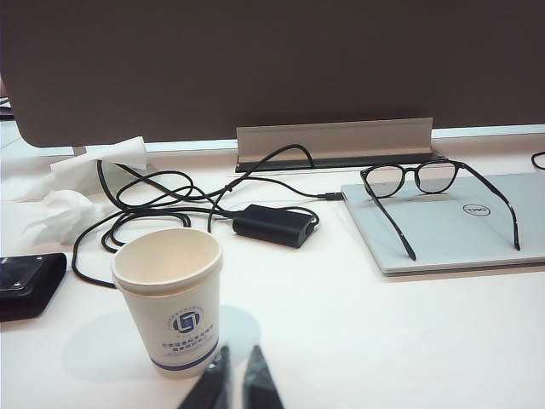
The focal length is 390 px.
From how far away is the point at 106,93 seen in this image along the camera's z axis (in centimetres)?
72.3

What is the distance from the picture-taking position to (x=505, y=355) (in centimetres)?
30.1

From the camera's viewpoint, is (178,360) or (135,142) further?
(135,142)

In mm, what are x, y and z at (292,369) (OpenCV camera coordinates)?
(10, 126, 297)

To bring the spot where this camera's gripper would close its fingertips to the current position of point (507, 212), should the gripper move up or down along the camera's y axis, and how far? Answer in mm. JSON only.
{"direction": "up", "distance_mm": 29}

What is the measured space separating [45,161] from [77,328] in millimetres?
534

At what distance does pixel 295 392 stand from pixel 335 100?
585mm

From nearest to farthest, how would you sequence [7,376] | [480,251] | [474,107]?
[7,376] → [480,251] → [474,107]

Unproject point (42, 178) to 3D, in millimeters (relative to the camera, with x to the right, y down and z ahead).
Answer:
(-380, -43, 621)

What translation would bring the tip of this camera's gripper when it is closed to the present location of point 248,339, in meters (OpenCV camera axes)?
(-0.017, 0.075, 0.231)

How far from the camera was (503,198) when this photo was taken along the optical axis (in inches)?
18.14

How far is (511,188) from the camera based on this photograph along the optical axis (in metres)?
0.538

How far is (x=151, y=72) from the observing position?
71.0 cm

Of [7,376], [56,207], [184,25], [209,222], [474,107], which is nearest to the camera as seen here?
[7,376]

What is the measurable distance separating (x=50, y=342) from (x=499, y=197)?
49.8cm

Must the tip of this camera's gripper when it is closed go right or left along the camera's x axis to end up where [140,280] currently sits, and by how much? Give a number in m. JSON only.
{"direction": "left", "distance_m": 0.092}

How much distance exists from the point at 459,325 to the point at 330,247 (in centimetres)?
15.9

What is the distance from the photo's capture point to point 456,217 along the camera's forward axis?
472 millimetres

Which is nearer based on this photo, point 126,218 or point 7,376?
point 7,376

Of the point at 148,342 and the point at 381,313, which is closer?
the point at 148,342

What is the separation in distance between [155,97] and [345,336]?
590 millimetres

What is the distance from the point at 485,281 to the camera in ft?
1.251

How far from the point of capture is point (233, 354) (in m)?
0.312

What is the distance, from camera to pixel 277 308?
1.176ft

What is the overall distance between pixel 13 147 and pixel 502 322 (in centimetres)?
96.1

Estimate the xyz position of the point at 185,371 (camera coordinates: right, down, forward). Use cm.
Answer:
(-7.1, 12.4, 29.0)

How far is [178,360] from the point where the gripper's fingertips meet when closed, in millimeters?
212
